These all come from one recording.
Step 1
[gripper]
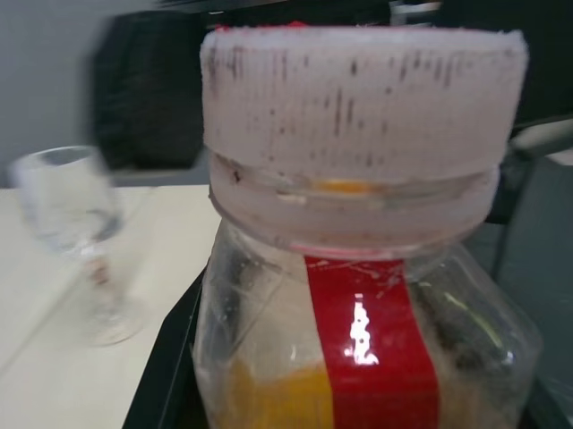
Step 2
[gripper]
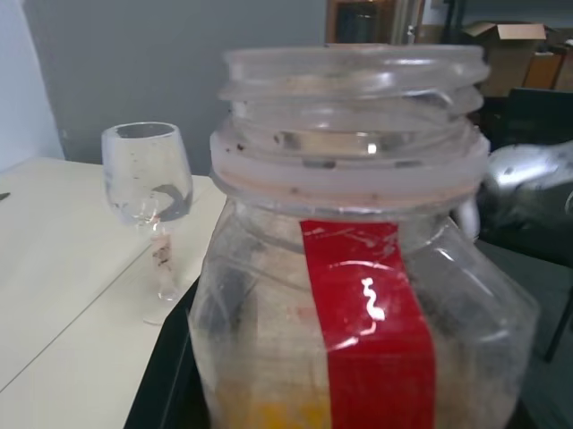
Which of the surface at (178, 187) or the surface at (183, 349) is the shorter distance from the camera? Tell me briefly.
The surface at (183, 349), it seems.
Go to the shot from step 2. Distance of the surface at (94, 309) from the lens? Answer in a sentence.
It's about 329 millimetres away.
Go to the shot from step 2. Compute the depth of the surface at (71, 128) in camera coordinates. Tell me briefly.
About 735 millimetres from the camera.
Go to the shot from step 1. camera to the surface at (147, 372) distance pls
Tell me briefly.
Somewhere near 61 millimetres.
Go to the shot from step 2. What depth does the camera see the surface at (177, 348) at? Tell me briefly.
Somewhere near 65 millimetres.
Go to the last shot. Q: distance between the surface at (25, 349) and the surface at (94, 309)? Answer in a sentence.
They're about 59 millimetres apart.
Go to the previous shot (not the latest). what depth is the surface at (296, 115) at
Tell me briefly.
Depth: 61 millimetres.
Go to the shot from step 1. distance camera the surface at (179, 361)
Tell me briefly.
Depth: 61 millimetres.
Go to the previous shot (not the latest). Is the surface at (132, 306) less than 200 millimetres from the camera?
no
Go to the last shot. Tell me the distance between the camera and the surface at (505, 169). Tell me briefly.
Depth: 282 millimetres.
